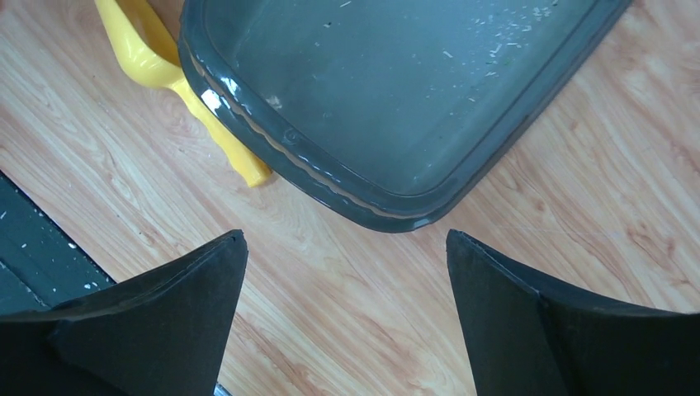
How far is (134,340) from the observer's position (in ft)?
0.236

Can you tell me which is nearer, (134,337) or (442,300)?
(134,337)

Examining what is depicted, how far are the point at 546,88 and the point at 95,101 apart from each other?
394 mm

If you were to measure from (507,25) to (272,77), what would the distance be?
8.86 inches

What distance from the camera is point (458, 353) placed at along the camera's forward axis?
0.368 m

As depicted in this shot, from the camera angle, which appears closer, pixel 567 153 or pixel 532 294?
pixel 532 294

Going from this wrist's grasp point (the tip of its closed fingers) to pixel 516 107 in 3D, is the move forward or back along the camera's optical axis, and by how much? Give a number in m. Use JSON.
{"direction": "forward", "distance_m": 0.095}

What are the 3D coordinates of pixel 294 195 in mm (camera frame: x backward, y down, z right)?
(-349, 0, -51)

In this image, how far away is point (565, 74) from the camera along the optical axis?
0.255 m

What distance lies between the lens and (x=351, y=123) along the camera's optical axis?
1.114 ft

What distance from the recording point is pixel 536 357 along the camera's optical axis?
0.257 ft

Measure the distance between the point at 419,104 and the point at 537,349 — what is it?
28.8cm

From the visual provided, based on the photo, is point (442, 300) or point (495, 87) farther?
point (442, 300)

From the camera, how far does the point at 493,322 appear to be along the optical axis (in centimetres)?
10.1

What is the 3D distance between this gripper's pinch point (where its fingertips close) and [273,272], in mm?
227

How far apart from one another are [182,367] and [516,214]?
1.105 feet

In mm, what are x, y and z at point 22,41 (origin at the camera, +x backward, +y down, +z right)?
(-332, -146, -306)

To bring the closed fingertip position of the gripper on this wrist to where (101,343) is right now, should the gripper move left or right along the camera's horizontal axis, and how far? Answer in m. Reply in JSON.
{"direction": "left", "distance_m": 0.038}

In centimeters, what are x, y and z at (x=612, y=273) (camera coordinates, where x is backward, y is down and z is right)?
(-35.9, 7.9, 27.3)

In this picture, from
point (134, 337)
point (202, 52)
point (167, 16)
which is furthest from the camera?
point (167, 16)

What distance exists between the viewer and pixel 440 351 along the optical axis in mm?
368

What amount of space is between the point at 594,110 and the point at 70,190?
52.1 cm

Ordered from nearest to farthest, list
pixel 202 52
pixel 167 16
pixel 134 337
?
pixel 134 337 → pixel 202 52 → pixel 167 16

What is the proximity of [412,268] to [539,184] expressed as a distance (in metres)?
0.151

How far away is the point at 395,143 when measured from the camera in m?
0.341

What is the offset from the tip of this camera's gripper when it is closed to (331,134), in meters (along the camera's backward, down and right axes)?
(-0.191, -0.077, -0.009)

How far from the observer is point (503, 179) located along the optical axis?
0.348 metres
